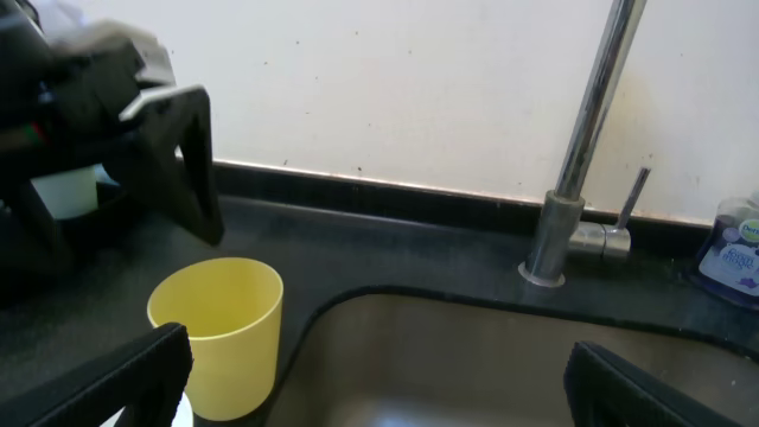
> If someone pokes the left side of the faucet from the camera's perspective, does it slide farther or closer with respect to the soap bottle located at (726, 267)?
closer
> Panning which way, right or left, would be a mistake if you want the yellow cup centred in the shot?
right
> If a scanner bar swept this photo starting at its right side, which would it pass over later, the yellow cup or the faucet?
the yellow cup
